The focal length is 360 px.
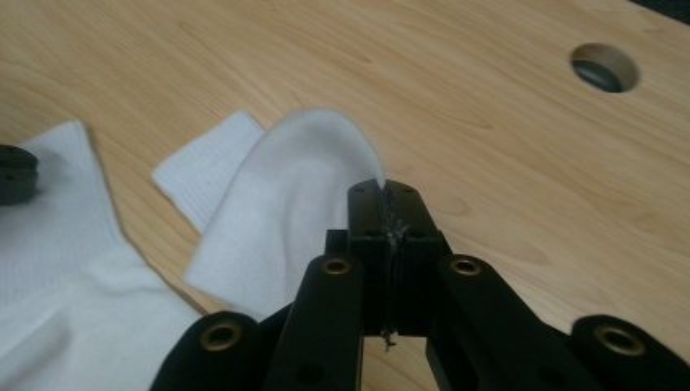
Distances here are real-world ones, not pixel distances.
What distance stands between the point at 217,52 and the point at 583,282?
0.282 m

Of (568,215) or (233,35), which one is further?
(233,35)

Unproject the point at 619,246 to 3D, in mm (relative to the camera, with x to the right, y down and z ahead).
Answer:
(159, 30, 203)

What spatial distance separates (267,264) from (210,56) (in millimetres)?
170

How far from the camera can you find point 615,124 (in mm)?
240

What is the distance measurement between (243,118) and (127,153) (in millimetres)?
76

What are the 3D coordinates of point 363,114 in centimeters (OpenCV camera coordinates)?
(1.3, -5.4, 24.0)

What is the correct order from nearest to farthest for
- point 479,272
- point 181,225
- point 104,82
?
point 479,272
point 181,225
point 104,82

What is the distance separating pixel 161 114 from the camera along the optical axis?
23.7 cm

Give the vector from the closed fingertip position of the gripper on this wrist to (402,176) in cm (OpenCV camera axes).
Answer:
(2.7, -1.8, 10.8)

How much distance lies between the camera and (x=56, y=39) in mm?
265

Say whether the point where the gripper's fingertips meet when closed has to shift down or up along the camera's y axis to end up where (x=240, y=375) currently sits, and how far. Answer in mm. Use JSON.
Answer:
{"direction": "down", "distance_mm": 19}

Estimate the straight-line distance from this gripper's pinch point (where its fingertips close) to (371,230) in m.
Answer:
0.031

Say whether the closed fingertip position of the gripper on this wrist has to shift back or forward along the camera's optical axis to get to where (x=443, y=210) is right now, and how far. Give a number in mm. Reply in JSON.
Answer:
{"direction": "forward", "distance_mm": 98}

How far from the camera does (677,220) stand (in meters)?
0.210

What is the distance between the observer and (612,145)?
0.233 m

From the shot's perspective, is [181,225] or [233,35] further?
[233,35]

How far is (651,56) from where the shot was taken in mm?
268

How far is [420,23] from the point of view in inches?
11.00

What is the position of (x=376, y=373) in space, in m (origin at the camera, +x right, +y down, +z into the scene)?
(0.016, 0.087, 0.173)

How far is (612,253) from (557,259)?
33 mm

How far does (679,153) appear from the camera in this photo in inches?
9.08

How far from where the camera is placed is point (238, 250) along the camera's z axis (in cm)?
18.4

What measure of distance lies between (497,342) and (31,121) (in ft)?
0.987

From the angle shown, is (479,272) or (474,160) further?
(474,160)

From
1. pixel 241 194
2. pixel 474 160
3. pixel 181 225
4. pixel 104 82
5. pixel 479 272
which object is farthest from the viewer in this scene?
pixel 104 82

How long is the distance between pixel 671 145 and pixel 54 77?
1.398 ft
